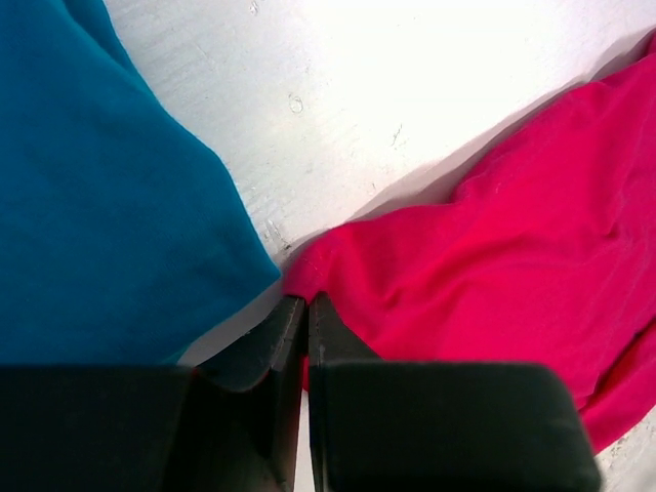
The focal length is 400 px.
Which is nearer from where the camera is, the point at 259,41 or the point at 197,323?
the point at 197,323

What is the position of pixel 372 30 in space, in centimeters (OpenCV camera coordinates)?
(1.6, -7.2, 13.0)

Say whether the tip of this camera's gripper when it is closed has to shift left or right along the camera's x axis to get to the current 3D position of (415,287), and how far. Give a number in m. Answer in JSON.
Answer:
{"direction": "right", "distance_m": 0.044}

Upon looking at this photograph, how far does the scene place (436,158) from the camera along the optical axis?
0.16 meters

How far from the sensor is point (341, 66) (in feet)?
0.42

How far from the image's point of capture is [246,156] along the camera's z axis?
123 millimetres

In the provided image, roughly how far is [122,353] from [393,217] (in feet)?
0.35

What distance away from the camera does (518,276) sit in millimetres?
206

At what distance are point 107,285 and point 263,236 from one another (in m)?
0.07

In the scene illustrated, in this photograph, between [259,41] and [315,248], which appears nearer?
[259,41]

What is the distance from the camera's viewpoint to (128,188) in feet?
0.23

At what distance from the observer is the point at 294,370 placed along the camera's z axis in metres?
0.08

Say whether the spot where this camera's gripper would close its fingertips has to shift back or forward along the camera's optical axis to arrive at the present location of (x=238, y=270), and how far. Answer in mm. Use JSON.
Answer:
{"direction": "back", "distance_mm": 55}

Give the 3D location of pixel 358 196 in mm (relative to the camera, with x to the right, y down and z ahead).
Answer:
(12, -21, 148)

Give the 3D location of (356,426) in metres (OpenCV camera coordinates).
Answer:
(0.002, 0.014, 0.031)

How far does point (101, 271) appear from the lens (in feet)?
0.23

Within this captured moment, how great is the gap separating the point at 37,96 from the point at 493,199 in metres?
0.17

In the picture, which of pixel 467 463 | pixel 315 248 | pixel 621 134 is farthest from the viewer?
pixel 621 134

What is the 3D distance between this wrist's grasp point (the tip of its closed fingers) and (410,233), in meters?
0.05

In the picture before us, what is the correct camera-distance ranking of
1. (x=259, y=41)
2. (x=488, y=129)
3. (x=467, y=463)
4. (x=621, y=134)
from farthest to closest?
(x=621, y=134)
(x=488, y=129)
(x=259, y=41)
(x=467, y=463)

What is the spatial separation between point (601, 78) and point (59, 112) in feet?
0.78

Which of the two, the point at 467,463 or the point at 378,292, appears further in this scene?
the point at 378,292

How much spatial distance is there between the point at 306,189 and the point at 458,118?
0.07 meters

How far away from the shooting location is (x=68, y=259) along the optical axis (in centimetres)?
6.7

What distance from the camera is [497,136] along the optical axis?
0.18 meters

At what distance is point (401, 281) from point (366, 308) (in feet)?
0.06

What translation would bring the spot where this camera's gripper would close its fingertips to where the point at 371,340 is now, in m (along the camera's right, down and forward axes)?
(0.025, 0.019, 0.014)
